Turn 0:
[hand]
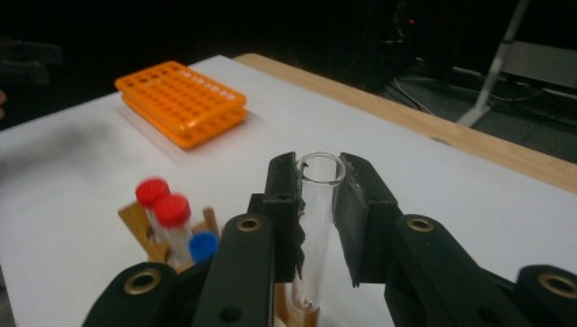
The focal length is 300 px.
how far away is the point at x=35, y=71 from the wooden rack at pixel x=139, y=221 About 24.9 cm
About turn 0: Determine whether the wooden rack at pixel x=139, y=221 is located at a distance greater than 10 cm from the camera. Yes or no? Yes
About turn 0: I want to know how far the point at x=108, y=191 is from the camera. About 38.4 cm
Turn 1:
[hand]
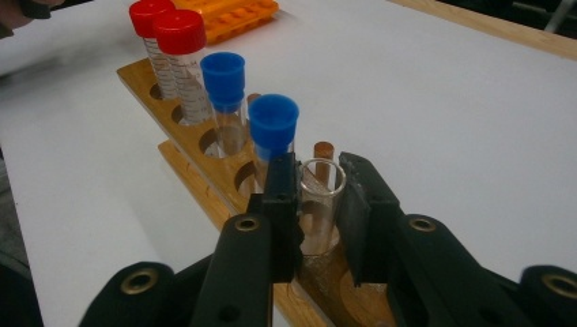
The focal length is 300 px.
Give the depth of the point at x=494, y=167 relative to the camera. About 22.8 cm
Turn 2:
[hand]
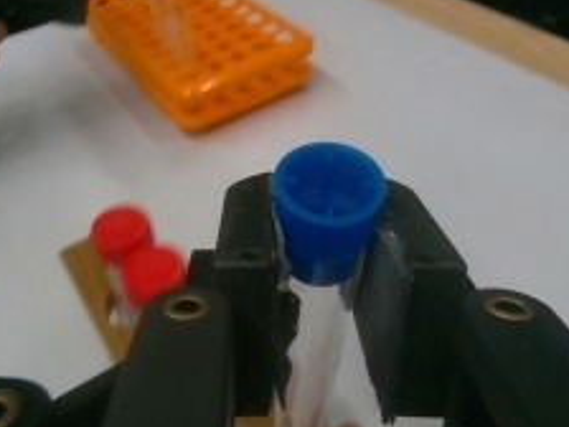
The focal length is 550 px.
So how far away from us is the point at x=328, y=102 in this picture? About 45.1 cm
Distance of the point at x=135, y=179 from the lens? About 40.1 cm
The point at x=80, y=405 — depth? About 6.2 cm
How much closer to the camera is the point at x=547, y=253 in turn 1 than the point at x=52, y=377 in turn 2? 11.2 cm
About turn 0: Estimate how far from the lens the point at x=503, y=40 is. About 135.5 cm
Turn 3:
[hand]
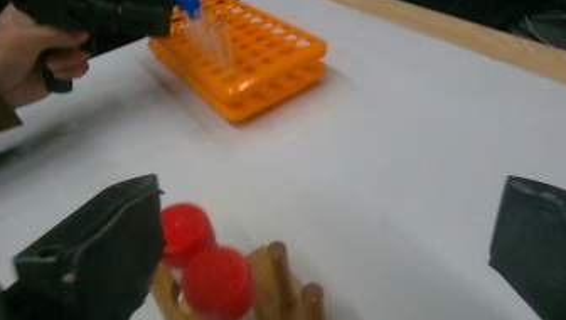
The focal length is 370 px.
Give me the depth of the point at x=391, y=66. About 40.8 cm
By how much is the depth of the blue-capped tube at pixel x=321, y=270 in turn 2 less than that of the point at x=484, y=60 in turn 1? 23.7 cm
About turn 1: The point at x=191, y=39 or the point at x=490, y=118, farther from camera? The point at x=490, y=118
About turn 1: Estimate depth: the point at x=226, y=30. About 37.0 cm
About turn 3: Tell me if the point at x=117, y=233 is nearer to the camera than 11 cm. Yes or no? Yes
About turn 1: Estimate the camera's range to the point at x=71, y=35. About 42.1 cm
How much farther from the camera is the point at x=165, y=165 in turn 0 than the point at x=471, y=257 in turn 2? 8.8 cm
